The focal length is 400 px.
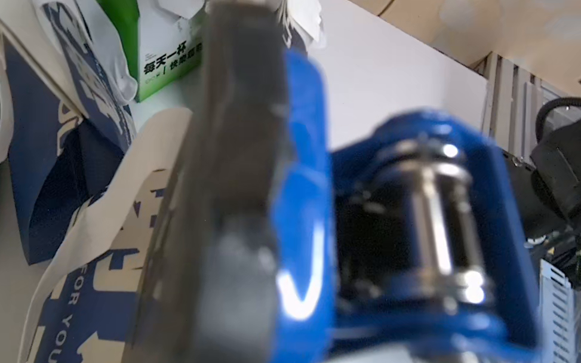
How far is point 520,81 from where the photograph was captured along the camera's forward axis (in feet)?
2.382

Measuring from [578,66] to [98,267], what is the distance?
79.6 centimetres

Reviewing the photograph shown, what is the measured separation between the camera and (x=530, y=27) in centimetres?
69.8

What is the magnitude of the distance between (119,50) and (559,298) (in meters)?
0.538

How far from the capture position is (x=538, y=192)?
0.491m

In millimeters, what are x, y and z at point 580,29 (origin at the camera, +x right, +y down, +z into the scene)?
(425, -219, 680)

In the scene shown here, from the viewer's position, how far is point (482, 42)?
2.422 ft

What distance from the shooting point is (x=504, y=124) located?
652 millimetres

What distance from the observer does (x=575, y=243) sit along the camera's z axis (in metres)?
0.566

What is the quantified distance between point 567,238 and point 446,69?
0.271 meters

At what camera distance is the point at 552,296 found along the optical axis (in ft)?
1.705

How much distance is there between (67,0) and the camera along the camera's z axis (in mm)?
236

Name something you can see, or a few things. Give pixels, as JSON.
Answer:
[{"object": "blue stapler", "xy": [304, 202]}, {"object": "navy-and-white bag", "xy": [92, 324]}]

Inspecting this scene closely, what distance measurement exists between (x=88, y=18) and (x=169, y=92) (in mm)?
170

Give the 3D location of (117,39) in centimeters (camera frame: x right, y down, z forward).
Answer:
(-15.5, -11.9, 32.8)
